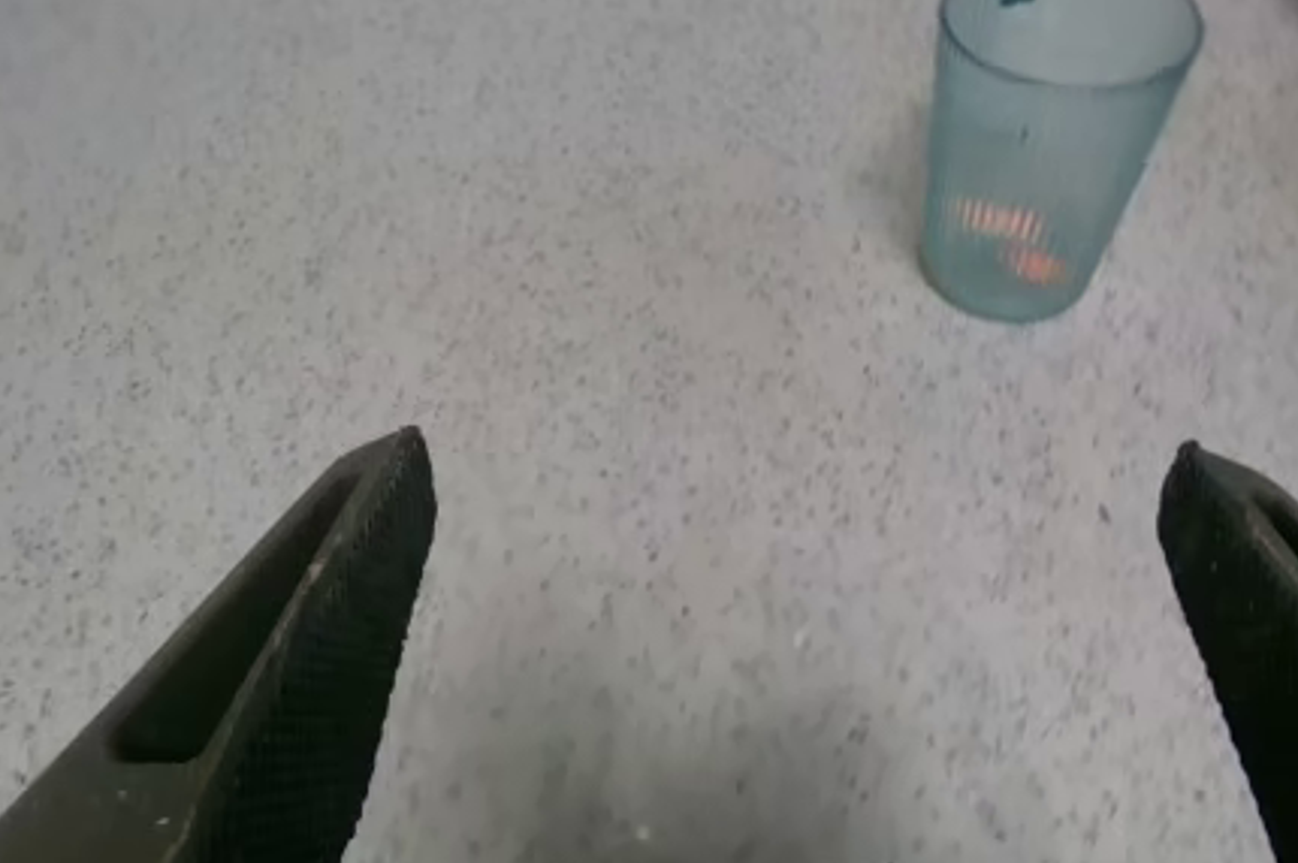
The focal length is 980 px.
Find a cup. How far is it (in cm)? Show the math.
Location: (1067, 43)
Endpoints: (929, 133), (1149, 151)
Span in the image = √((1149 − 929)² + (151 − 133)²) = 221 px
Physical span ≈ 7.3 cm
Depth = focal length × physical span / span in the image = 980 × 7.3 / 221 = 32.4 cm
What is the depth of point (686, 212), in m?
0.435
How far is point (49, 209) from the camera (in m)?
0.459
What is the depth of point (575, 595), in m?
0.330
